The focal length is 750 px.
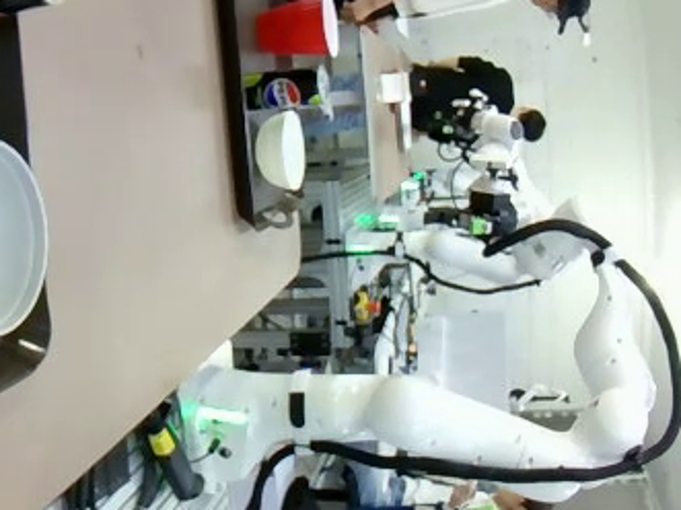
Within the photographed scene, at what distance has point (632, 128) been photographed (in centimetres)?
523.2

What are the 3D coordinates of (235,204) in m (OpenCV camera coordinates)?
(-0.144, -0.070, 1.027)

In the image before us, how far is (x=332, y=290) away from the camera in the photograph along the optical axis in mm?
2882

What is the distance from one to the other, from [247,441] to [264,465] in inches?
4.73

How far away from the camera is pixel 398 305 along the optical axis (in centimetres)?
338.4

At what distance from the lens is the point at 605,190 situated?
5352 millimetres

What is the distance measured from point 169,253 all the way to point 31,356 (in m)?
0.324

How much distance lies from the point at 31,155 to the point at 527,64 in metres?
5.326

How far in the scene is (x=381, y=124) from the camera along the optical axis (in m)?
2.776

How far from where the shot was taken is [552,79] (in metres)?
5.376

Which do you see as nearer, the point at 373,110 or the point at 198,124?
the point at 198,124

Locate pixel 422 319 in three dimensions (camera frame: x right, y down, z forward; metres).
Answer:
(0.371, 0.285, 3.310)

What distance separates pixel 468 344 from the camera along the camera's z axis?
3.222 metres

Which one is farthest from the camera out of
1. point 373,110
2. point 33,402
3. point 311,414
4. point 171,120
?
point 373,110

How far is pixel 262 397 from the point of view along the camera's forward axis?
3.902ft

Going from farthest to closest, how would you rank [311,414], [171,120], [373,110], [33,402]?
[373,110], [311,414], [171,120], [33,402]

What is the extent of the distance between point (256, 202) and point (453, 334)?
2.299 meters

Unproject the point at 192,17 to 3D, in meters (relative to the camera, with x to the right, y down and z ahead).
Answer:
(-0.177, -0.296, 0.882)

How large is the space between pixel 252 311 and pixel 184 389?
20.2 cm

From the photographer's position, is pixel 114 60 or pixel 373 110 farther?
pixel 373 110

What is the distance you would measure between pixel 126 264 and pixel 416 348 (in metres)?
2.666

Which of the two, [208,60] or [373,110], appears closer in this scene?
[208,60]

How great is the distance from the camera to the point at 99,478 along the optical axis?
894 millimetres
